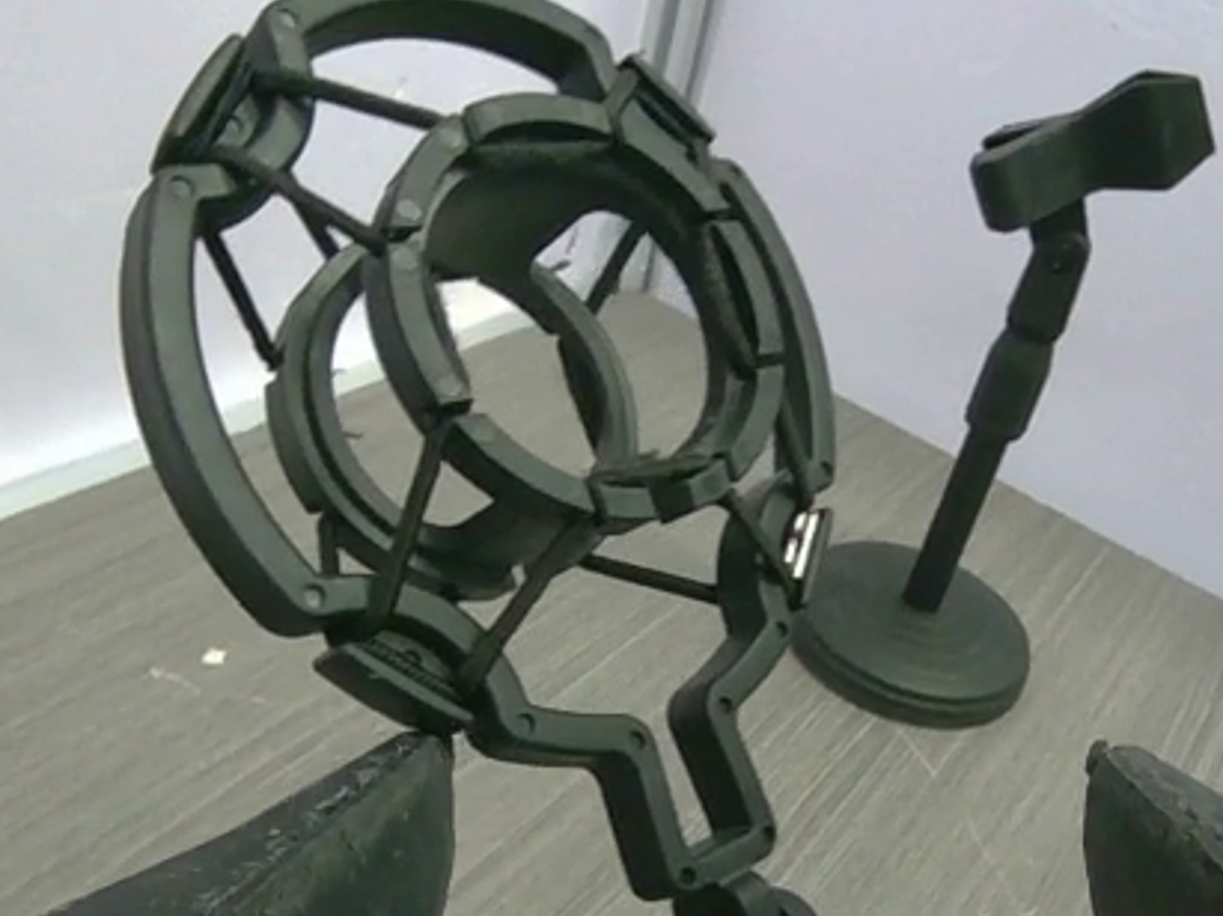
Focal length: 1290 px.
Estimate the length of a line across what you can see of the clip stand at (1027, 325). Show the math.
Real size ≈ 24.1 cm
Endpoints: (889, 719), (1110, 90)
Size in the image = √((1110 − 889)² + (719 − 90)²) = 667 px
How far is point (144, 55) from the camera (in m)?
0.466
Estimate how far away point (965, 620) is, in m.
0.555
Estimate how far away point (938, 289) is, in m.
0.703
